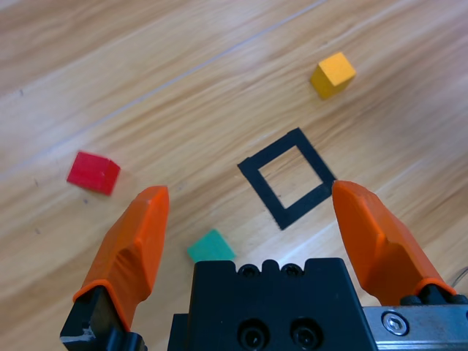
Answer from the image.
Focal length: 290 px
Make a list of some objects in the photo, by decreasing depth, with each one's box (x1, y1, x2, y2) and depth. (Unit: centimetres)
black square tape outline: [238, 128, 336, 230]; 38.4 cm
yellow cube: [311, 52, 356, 99]; 37.6 cm
red cube: [67, 151, 120, 195]; 33.4 cm
green cube: [187, 229, 235, 263]; 31.8 cm

